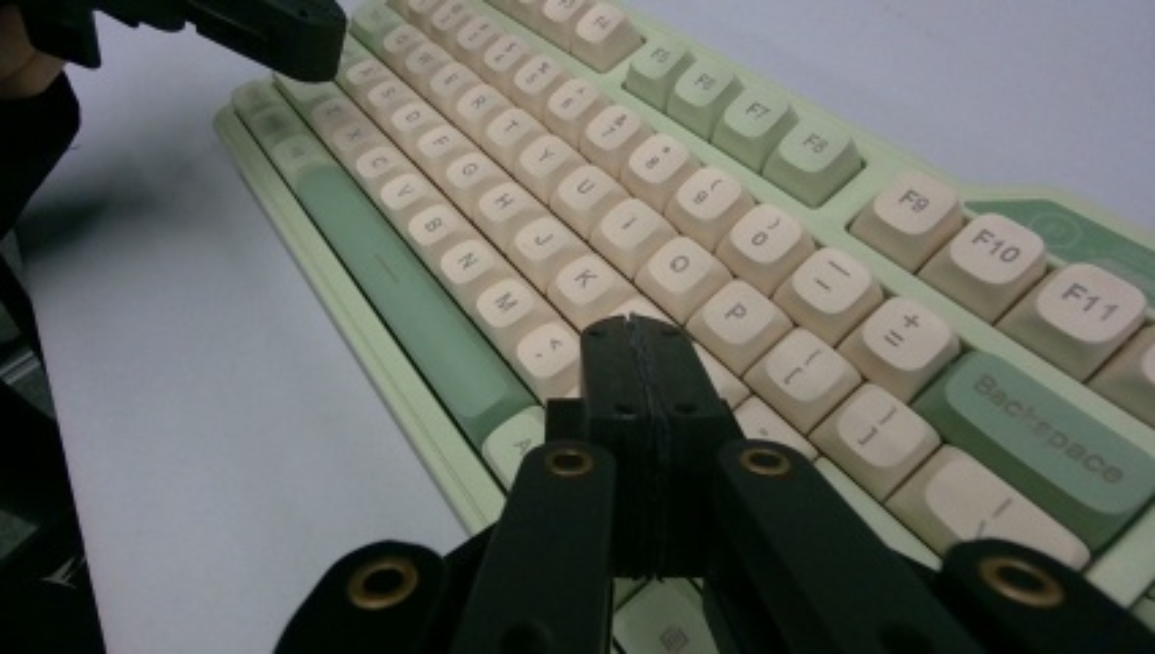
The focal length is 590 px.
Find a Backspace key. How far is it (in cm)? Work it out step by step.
Position in the image: (1041, 423)
Opposite edges: (1009, 481), (1068, 403)
Size in pixels = √((1068 - 1009)² + (481 - 403)²) = 98 px
Physical size ≈ 1.8 cm
Depth = focal length × physical size / size in pixels = 590 × 1.8 / 98 = 10.8 cm
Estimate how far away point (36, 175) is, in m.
0.229
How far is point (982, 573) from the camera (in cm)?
5.2
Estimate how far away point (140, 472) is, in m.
0.181
